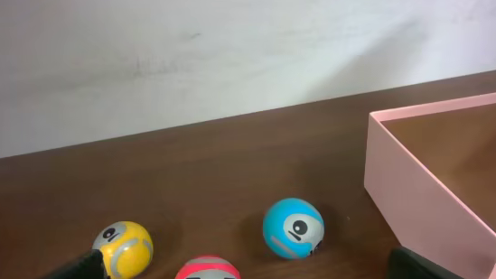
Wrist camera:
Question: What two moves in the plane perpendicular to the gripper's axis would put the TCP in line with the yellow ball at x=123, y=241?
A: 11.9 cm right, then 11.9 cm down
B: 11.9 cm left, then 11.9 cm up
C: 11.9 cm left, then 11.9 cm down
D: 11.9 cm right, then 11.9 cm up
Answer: C

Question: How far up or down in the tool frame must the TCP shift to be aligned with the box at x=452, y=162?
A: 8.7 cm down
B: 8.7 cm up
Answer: A

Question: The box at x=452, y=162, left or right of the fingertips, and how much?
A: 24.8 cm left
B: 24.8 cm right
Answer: B

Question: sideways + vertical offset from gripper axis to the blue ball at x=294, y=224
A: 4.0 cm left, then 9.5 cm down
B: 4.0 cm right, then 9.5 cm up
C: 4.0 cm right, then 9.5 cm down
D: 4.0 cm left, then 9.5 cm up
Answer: C

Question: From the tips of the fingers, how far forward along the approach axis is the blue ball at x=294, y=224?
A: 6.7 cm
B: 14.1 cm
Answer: B

